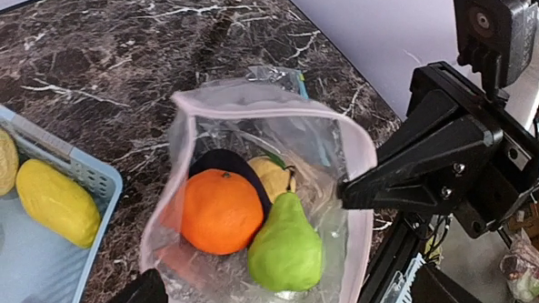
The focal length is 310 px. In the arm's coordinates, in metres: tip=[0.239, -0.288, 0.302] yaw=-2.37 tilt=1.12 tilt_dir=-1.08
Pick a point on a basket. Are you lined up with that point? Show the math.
Basket: at (45, 270)
Spot straight below the gripper: (161, 301)
Gap right in the image ≈ -0.139 m
Gap up in the image ≈ 0.004 m
Image right, in the arm's axes = (cos(yaw), sin(yaw)) = (cos(-2.37), sin(-2.37)) = (-0.717, -0.697)
Image up, in the arm's axes = (-sin(yaw), cos(yaw)) = (0.697, -0.717)
Move = gap right · image right + gap up · image up = -0.139 · (-0.717, -0.697) + 0.004 · (0.697, -0.717) = (0.102, 0.094) m
Target = tip + move = (0.239, -0.288) + (0.102, 0.094) = (0.341, -0.194) m
Length of the move = √(0.102² + 0.094²) = 0.139 m
Lined up (within 0.02 m)? 0.139 ≥ 0.02, so no
